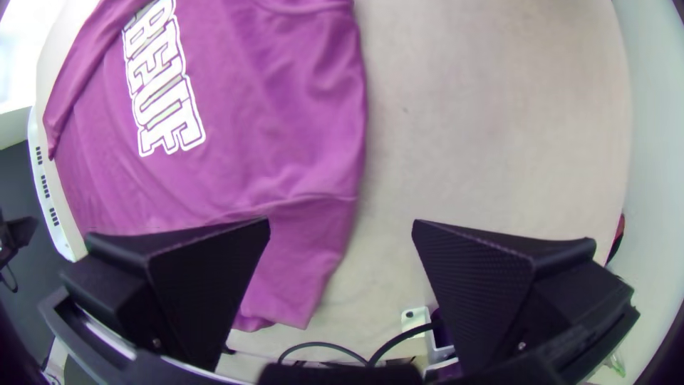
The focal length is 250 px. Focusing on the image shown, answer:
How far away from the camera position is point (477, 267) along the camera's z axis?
6.0 centimetres

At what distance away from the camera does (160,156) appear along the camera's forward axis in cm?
18.8

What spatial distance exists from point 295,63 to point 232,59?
0.167ft

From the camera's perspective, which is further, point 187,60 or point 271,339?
point 271,339

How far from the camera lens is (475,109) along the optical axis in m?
0.149

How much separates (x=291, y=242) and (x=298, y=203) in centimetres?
4.2

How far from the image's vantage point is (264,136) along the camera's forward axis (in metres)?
0.169

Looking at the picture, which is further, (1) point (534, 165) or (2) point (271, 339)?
(2) point (271, 339)

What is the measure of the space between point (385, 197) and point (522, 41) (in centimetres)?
16.2

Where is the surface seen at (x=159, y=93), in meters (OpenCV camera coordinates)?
(-0.167, -0.063, 0.171)

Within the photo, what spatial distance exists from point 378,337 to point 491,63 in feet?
0.926

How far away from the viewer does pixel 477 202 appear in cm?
16.6

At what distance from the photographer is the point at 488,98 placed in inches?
5.73

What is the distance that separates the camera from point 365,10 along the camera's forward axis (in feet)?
0.461

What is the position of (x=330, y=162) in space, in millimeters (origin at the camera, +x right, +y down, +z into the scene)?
(-8, 0, 159)

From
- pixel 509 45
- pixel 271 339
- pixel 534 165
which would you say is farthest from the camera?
pixel 271 339

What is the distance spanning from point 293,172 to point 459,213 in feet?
0.418

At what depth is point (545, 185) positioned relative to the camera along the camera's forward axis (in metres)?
0.155

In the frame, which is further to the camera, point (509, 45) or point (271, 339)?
point (271, 339)

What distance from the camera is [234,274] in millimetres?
75

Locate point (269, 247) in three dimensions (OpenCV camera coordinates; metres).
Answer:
(-0.060, 0.069, 0.187)

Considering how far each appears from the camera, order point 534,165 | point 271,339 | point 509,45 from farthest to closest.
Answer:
point 271,339
point 534,165
point 509,45

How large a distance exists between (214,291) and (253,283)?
15.7cm
